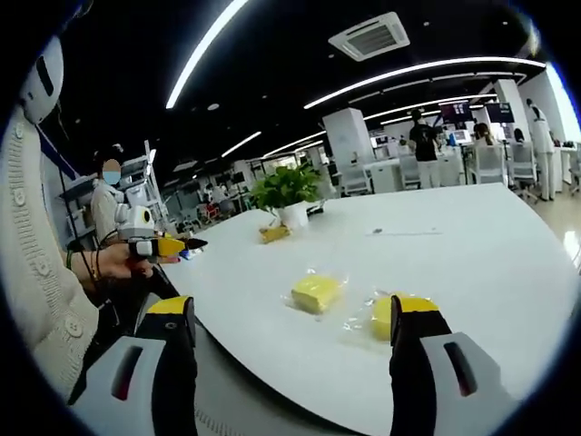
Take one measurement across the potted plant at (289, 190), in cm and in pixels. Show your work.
Actual size ≈ 29.7 cm
Endpoints: (276, 210), (308, 163)
Size in the image = √((308 - 276)² + (210 - 163)²) = 57 px
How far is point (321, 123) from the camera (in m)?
5.858
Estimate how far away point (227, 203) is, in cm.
590.7
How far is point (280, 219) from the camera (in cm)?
97.8
